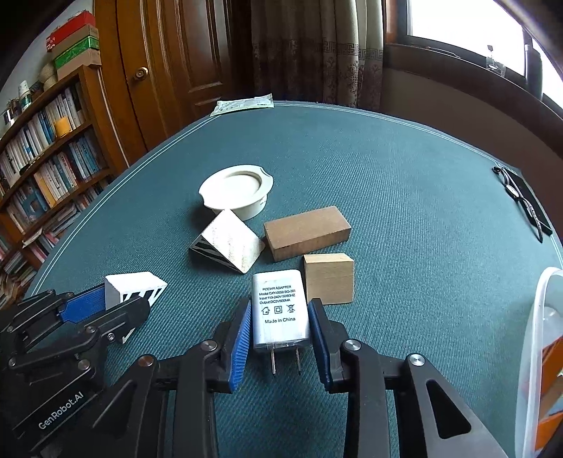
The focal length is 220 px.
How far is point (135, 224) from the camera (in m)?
0.19
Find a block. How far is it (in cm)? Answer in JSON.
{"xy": [294, 236], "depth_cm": 14.9}
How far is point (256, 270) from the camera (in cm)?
15.0
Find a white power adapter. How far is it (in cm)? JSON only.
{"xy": [280, 317], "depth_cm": 10.5}
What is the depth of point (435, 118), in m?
0.49
